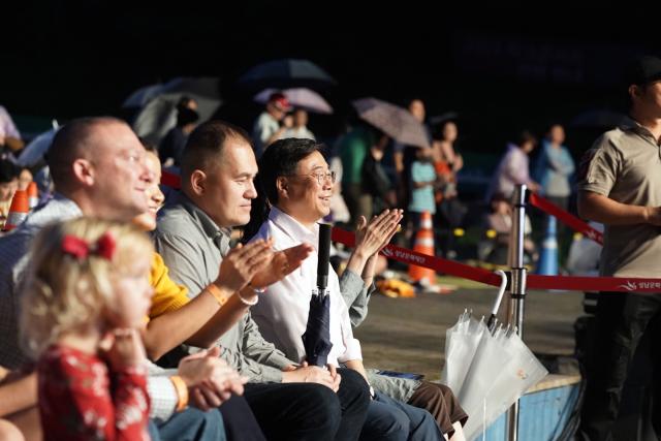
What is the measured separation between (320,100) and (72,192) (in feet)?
76.5

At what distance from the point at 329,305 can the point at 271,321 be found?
39cm

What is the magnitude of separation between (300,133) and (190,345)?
16.1m

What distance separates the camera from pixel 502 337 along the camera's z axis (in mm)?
10163

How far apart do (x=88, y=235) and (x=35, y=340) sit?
0.26 meters

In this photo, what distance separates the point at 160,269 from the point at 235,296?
39 cm

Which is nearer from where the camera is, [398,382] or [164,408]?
[164,408]

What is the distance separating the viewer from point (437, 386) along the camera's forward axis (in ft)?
30.6

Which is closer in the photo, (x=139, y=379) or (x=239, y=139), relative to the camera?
(x=139, y=379)

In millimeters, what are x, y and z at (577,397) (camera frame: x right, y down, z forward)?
(1273, 909, 11908)

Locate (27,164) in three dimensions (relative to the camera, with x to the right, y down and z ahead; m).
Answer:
(-2.39, -0.44, 18.27)

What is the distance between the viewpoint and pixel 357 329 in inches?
580

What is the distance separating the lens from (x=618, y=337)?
1068 centimetres

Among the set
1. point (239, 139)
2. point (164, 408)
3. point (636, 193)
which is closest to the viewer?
point (164, 408)

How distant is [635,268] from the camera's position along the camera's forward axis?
10683 millimetres

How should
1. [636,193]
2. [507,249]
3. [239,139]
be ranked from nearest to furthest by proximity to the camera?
[239,139] < [636,193] < [507,249]

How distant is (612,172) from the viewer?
10.6 meters

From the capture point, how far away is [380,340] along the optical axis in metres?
14.0

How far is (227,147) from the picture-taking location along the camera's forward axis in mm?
8110

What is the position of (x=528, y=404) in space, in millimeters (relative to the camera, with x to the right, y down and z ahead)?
(976, 907, 11415)

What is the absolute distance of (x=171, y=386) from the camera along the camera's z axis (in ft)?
20.0

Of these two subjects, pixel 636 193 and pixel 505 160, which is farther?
pixel 505 160

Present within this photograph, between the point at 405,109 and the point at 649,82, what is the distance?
14.4m
